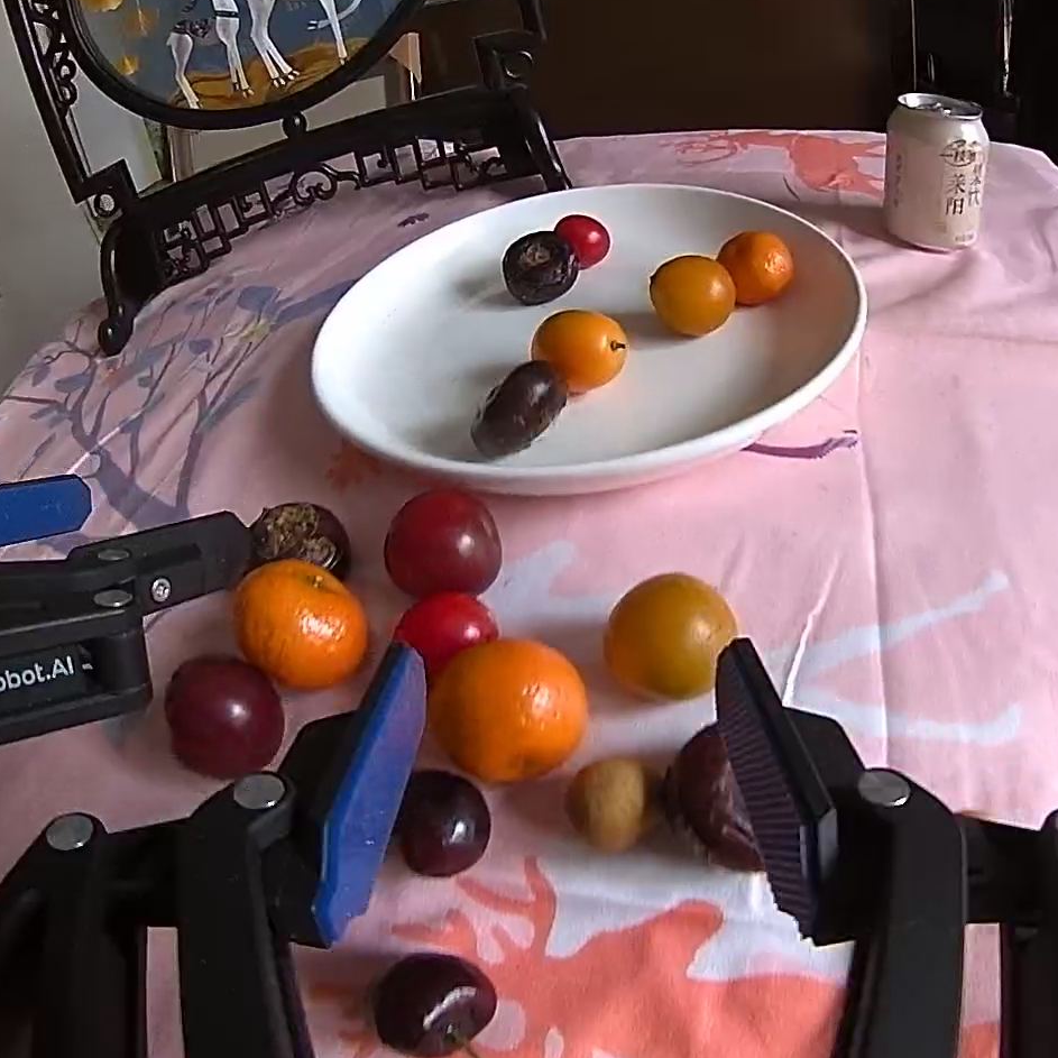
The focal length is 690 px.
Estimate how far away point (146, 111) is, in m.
0.398
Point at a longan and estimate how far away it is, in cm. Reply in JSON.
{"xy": [610, 802], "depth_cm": 15.3}
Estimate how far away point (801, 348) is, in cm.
28.4
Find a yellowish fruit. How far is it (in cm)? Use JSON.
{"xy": [670, 634], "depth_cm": 17.8}
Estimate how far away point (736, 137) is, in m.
0.553
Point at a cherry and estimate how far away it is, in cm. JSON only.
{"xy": [434, 1004], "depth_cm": 11.8}
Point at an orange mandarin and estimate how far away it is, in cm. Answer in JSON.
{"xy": [507, 710], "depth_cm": 16.2}
